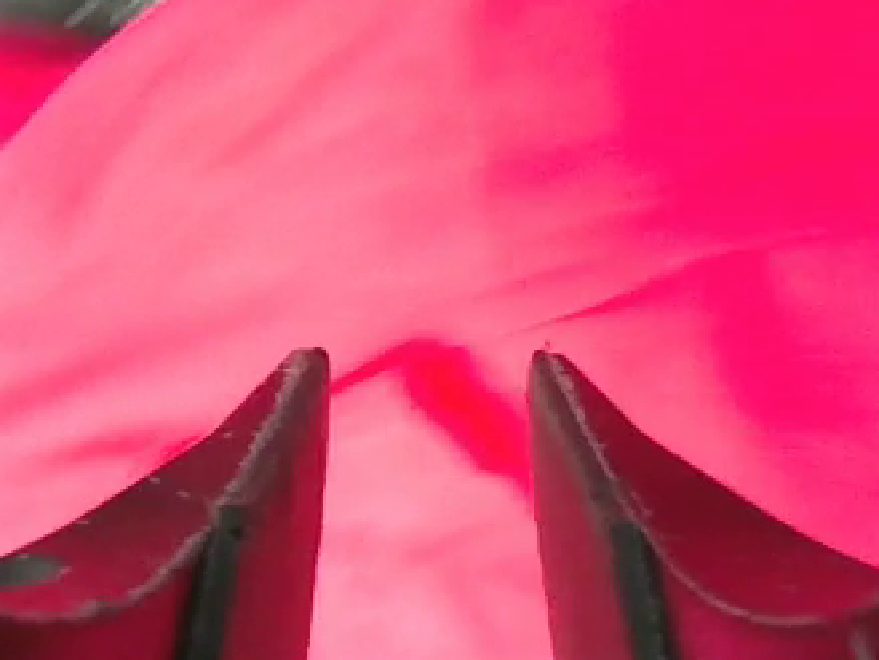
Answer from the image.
Operator: how far do the fingers have to go forward to get to the pink fabric @ (597, 76)
Robot: approximately 6.0 cm
Operator: left shift needed to align gripper with the pink fabric @ (597, 76)? Answer yes or no.
Robot: no
